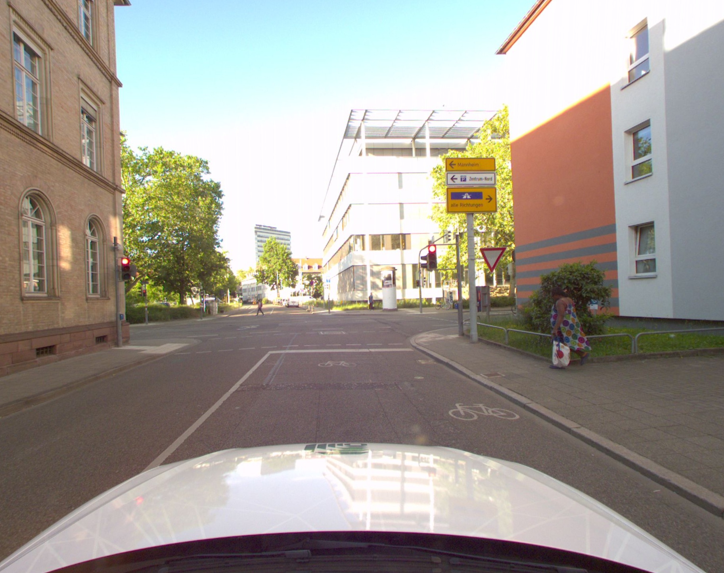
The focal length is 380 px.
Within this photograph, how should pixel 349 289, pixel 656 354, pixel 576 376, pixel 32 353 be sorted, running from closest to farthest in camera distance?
1. pixel 576 376
2. pixel 656 354
3. pixel 32 353
4. pixel 349 289

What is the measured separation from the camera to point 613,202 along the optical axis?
12649 millimetres

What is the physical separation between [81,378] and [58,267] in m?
4.29

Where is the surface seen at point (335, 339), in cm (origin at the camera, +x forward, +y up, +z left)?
(1399, -193, 103)

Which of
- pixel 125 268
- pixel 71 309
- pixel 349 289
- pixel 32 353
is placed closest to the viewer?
pixel 32 353

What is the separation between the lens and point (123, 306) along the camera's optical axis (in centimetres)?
1422

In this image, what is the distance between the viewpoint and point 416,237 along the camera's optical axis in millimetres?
48871

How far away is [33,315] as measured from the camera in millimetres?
9096

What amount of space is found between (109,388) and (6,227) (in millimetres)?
4842

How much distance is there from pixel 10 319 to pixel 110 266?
541 cm

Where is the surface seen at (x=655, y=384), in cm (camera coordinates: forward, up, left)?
(604, -144, -429)

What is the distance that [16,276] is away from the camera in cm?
853

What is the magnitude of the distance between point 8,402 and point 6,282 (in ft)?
12.8

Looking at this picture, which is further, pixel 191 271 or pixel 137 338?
pixel 191 271

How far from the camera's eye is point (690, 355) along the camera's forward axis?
7.96 metres

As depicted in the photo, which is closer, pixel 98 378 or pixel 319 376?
pixel 319 376

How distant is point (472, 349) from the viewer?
1043 centimetres

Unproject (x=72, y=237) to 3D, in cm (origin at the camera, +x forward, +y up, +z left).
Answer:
(1105, 147, 884)

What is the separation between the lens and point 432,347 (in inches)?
447

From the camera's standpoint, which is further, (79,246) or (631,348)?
(79,246)

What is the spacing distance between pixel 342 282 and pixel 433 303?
64.2 ft

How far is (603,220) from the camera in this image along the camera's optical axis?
1305 cm

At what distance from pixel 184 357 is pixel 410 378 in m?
7.19
